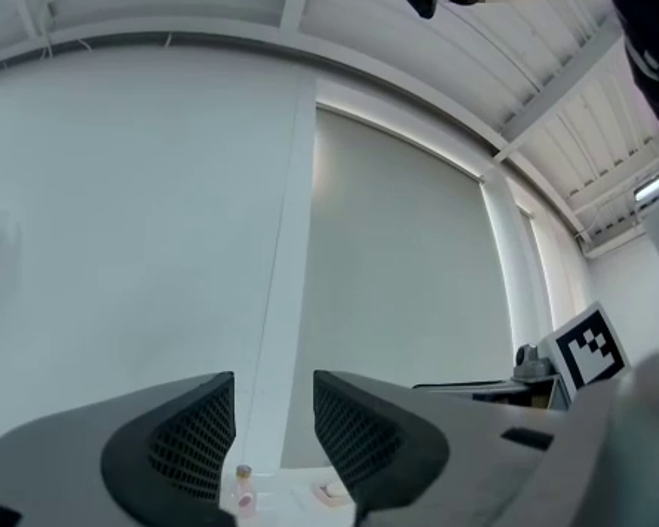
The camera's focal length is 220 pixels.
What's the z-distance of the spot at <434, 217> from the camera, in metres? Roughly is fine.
1.36 metres
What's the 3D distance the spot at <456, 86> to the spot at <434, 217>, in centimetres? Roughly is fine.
116 centimetres
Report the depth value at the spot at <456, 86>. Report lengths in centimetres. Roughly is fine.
146 centimetres
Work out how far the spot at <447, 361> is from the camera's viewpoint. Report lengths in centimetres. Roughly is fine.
104 centimetres
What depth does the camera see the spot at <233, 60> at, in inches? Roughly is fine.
39 inches
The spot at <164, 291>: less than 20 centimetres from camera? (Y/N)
N
